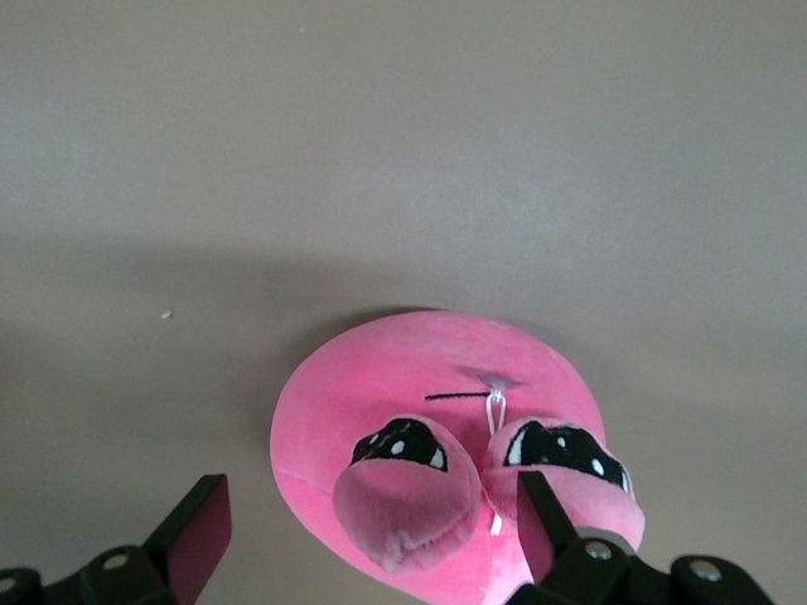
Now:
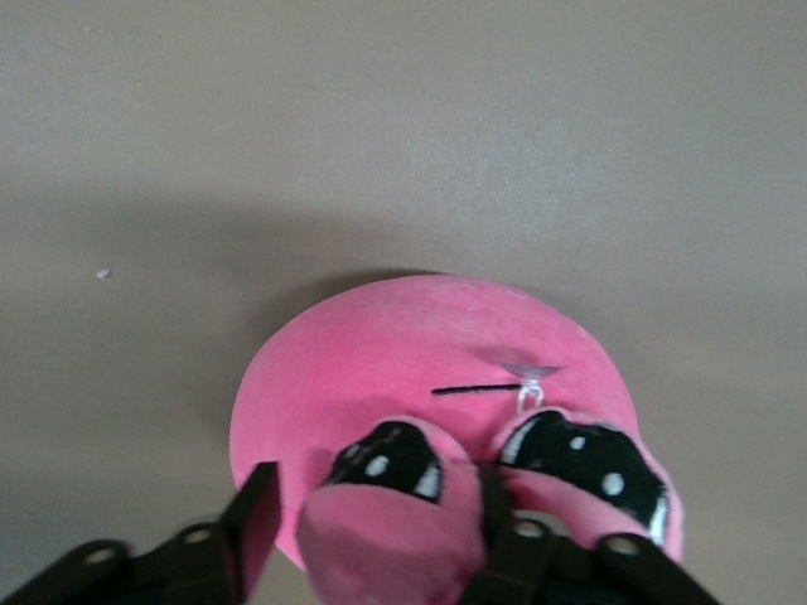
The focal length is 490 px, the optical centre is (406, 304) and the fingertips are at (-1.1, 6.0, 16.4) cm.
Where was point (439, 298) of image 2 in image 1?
[434, 328]
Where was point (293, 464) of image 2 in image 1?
[319, 454]
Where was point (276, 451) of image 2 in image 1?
[308, 444]
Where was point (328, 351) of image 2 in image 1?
[347, 368]
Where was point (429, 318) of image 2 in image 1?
[426, 343]
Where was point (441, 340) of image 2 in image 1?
[434, 360]
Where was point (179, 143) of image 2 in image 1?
[228, 209]
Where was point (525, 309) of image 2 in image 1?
[503, 336]
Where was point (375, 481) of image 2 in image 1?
[398, 457]
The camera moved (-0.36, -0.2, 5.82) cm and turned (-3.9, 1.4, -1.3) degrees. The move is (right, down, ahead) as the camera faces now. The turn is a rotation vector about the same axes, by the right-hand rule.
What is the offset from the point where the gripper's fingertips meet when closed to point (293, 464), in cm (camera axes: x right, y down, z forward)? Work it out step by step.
Match in image 1: (319, 454)
Lens distortion: small
Without the rotation = (319, 454) rotated by (3.9, -1.4, 1.3) degrees = (305, 417)
Disparity in y = 417 - 464 = -47 px
Pixels from centre = 417 - 304 = 113 px
Depth = (focal length × move down - pixels from centre × move ahead) / disparity = (490 × (-0.2) - 113 × 5.82) / (-47) = (-98 - 657.66) / (-47) = -755.66 / (-47) = 16.1 cm
Right of the camera = (x - centre x) × depth / focal length = (293 - 406) × 16.1 / 490 = -3.7 cm
Down from the camera = (y - centre y) × depth / focal length = (464 - 304) × 16.1 / 490 = 5.3 cm
From the fingertips = (right, down, depth) - fingertips = (-3.7, 5.3, 16.1) - (-1.1, 6.0, 16.4) = (-2.6, -0.7, -0.3) cm
Is that point where the fingertips would close? maybe
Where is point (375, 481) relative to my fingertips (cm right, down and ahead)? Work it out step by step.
Match in image 1: (398, 457)
Lens distortion: small
Without the rotation = (398, 457) rotated by (3.9, -1.4, 1.3) degrees = (383, 421)
Disparity in y = 421 - 481 = -60 px
Pixels from centre = 421 - 304 = 117 px
Depth = (focal length × move down - pixels from centre × move ahead) / disparity = (490 × (-0.2) - 117 × 5.82) / (-60) = (-98 - 680.94) / (-60) = -778.94 / (-60) = 13.0 cm
Right of the camera = (x - centre x) × depth / focal length = (375 - 406) × 13.0 / 490 = -0.8 cm
Down from the camera = (y - centre y) × depth / focal length = (481 - 304) × 13.0 / 490 = 4.7 cm
From the fingertips = (right, down, depth) - fingertips = (-0.8, 4.7, 13.0) - (-1.1, 6.0, 16.4) = (0.3, -1.3, -3.4) cm
Is that point where the fingertips would close? maybe
